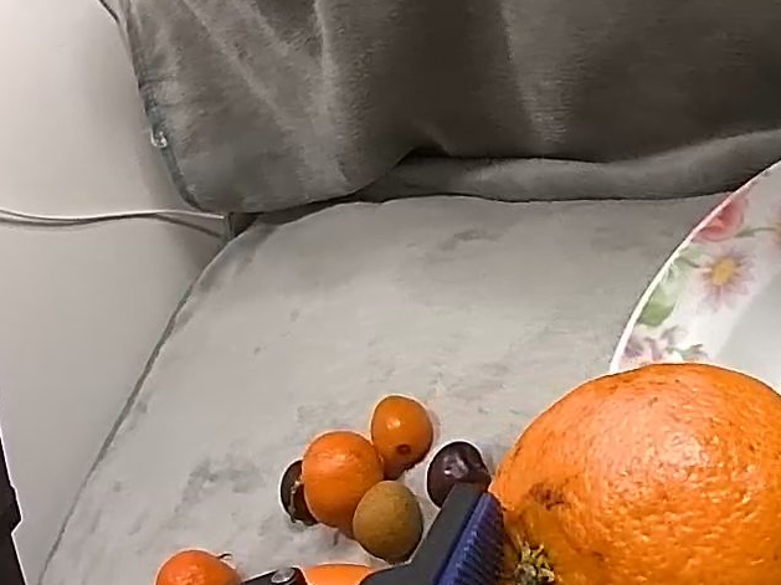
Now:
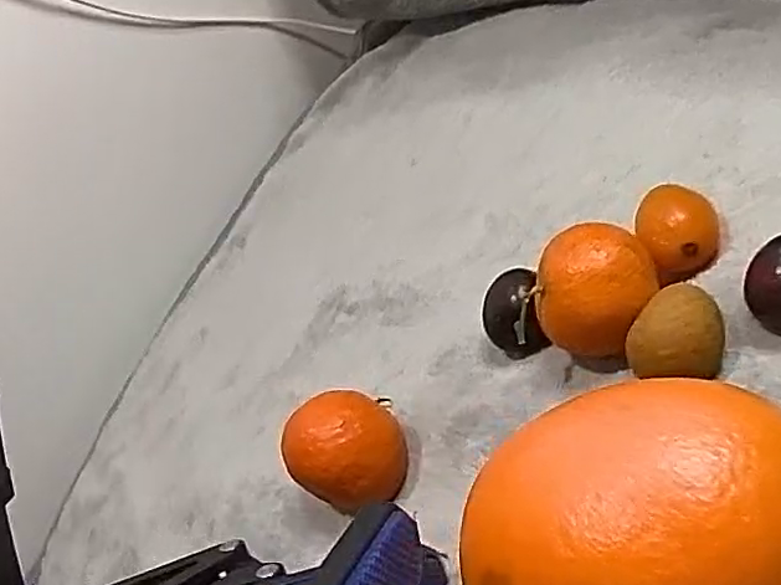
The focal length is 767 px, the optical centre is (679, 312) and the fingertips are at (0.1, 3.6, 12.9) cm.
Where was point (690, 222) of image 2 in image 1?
[405, 428]
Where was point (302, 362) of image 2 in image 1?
[181, 518]
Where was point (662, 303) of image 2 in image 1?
[370, 498]
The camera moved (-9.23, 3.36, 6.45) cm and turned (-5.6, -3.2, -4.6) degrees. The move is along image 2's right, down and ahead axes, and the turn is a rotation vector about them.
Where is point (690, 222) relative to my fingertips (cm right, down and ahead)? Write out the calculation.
Same point in image 1: (405, 428)
Lens distortion: too large to triangulate
Depth ~ 21.3 cm
Right of the camera = (x - centre x) * depth / focal length = (690 - 679) * 21.3 / 767 = 0.3 cm
Down from the camera = (y - centre y) * depth / focal length = (222 - 312) * 21.3 / 767 = -2.5 cm
From the fingertips = (right, down, depth) - fingertips = (0.3, -2.5, 21.3) - (0.1, 3.6, 12.9) = (0.2, -6.1, 8.4) cm
Between the fingers? no
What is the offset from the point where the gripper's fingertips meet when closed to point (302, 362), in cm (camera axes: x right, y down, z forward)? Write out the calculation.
Same point in image 1: (181, 518)
Lens distortion: too large to triangulate
Depth ~ 28.4 cm
Right of the camera ~ -15.3 cm
Down from the camera ~ 2.0 cm
From the fingertips = (right, down, depth) - fingertips = (-15.3, 2.0, 28.4) - (0.1, 3.6, 12.9) = (-15.4, -1.6, 15.5) cm
Between the fingers? no
